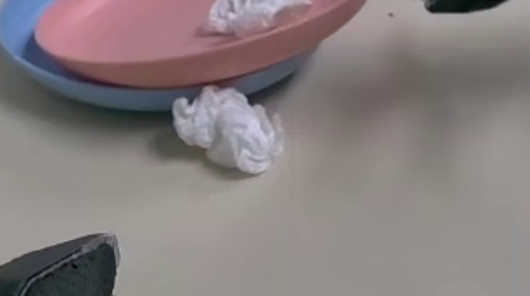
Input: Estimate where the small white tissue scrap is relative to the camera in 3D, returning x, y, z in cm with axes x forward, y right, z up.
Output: 31.3, -2.9, 2.8
